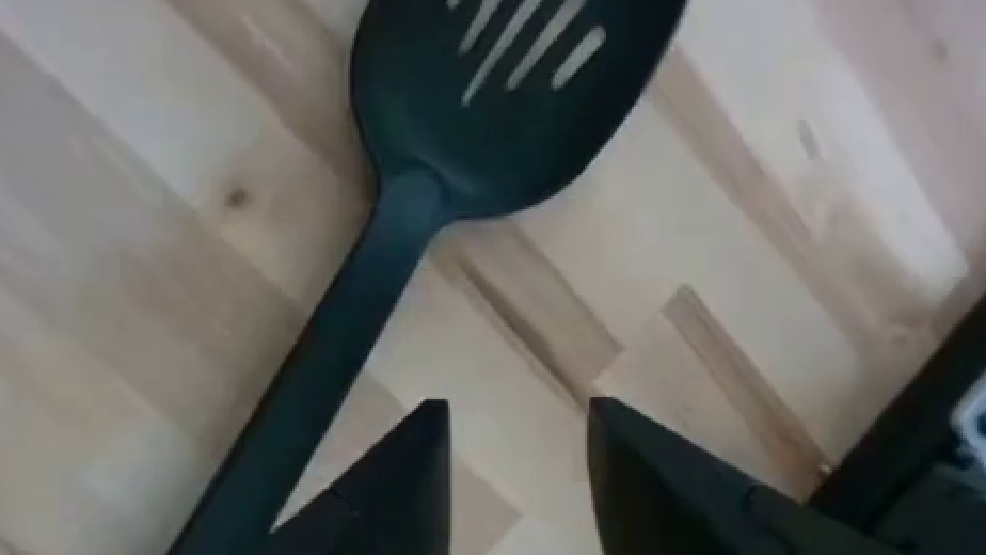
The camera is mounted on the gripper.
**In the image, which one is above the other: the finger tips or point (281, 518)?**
the finger tips

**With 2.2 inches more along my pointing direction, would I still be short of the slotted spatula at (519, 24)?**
yes

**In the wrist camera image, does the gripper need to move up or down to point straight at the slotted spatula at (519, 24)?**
up

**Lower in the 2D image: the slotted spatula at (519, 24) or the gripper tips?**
the gripper tips

